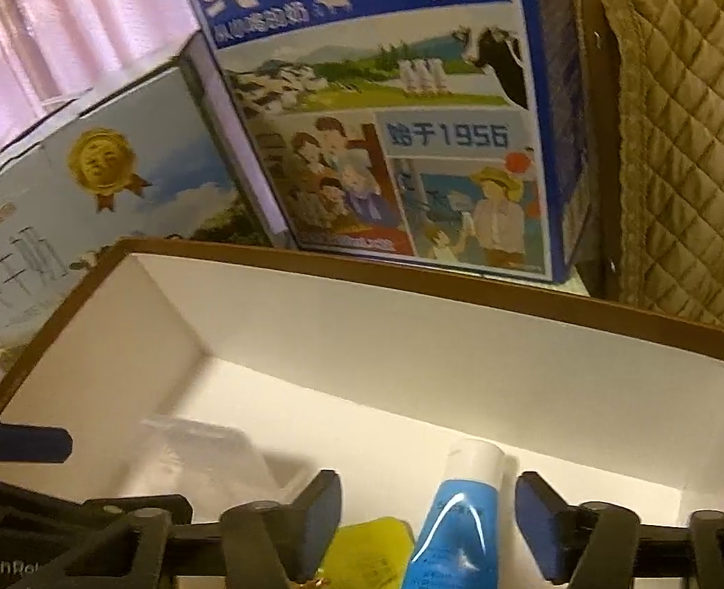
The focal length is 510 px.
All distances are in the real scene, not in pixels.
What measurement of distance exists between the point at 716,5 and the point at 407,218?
0.302 m

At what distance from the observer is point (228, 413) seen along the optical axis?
0.335 metres

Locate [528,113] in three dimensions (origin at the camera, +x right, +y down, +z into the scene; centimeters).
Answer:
(8.4, -9.7, 25.3)

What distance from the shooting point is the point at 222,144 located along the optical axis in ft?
1.038

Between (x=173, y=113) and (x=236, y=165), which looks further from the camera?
(x=236, y=165)

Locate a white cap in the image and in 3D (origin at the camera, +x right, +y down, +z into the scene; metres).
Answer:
(474,461), at (0.052, 0.077, 0.229)

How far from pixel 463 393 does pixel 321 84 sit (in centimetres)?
20.4

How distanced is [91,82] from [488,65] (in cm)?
124.0

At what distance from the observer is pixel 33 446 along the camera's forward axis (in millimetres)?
216

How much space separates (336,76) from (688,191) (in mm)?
296

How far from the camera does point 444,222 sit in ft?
1.109

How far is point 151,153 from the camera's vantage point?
0.302 m

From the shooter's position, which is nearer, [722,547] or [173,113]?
[722,547]

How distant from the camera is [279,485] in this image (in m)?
0.283

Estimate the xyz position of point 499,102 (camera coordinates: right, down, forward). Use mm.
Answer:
(70, -103, 256)

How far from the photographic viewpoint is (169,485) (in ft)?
1.006

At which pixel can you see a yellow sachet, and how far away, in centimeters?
(360,562), 21.6 centimeters

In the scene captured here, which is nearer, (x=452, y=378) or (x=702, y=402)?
(x=702, y=402)

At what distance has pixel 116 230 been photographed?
0.330 meters
